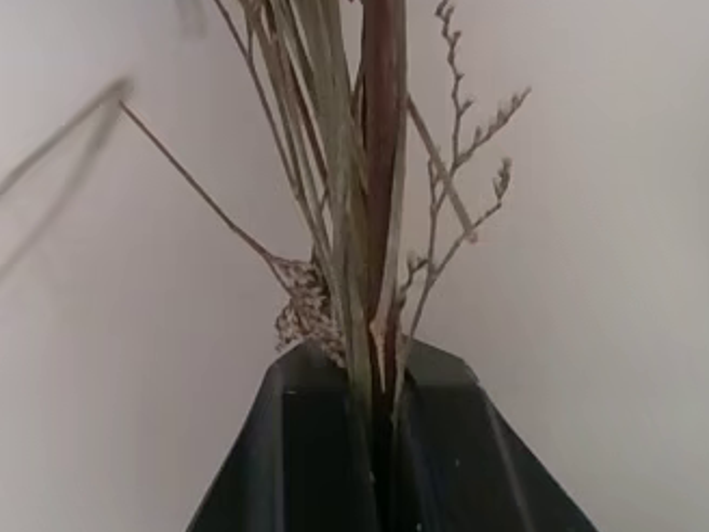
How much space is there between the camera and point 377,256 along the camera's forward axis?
0.084 m

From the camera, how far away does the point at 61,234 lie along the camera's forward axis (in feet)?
0.401

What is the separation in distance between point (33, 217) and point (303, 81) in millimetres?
56

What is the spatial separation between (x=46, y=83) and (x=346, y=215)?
65mm

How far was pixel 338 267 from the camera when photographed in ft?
0.275

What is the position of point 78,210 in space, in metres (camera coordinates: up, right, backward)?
(0.008, -0.041, -0.123)

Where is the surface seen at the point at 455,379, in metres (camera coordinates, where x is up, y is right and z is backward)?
(-0.011, 0.009, -0.083)

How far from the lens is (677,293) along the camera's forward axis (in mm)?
118

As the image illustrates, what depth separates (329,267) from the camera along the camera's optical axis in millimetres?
84

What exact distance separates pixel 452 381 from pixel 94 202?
0.066 meters

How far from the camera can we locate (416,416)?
78mm

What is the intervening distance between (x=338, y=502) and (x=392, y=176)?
3.3 centimetres

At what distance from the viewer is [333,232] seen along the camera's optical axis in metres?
0.084

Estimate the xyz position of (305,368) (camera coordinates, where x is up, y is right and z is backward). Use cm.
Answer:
(-1.0, -0.5, -8.6)

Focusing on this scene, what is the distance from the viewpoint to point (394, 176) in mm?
85

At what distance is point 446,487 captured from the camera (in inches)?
2.79
